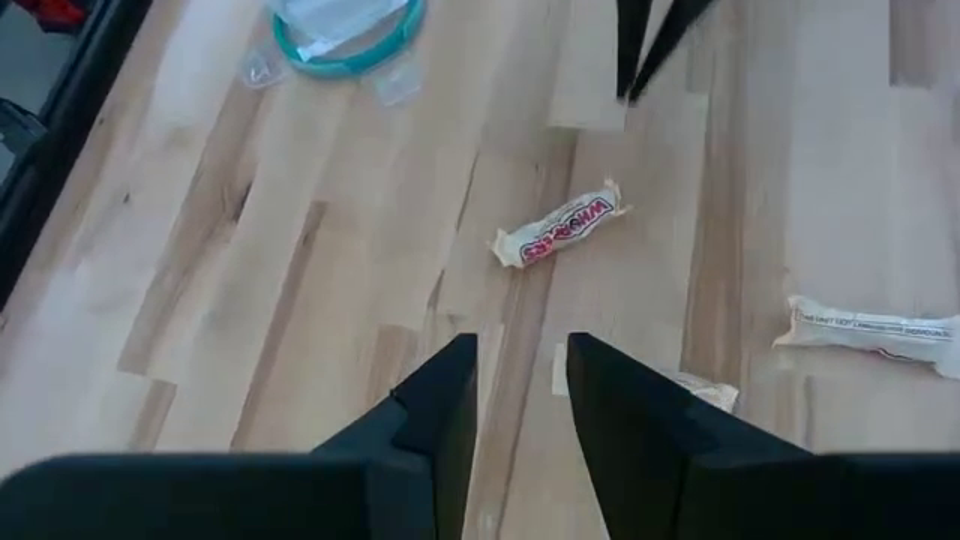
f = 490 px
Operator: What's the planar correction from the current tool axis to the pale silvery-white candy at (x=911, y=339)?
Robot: right: 19.3 centimetres and down: 5.3 centimetres
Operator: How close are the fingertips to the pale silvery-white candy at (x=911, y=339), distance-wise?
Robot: 22.7 centimetres
